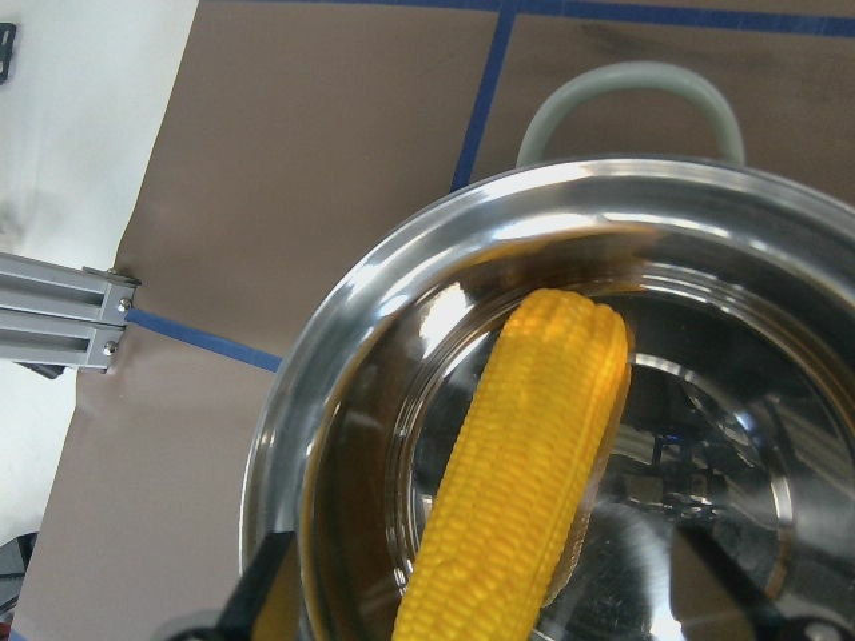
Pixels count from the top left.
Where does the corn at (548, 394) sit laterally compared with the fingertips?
right: 3.0 centimeters
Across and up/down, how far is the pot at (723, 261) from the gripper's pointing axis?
right: 8.3 centimeters, then up: 7.3 centimeters
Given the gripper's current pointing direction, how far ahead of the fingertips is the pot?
5.0 centimeters
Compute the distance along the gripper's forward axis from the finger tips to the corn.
6.9 centimeters
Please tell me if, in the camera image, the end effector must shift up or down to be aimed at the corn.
up
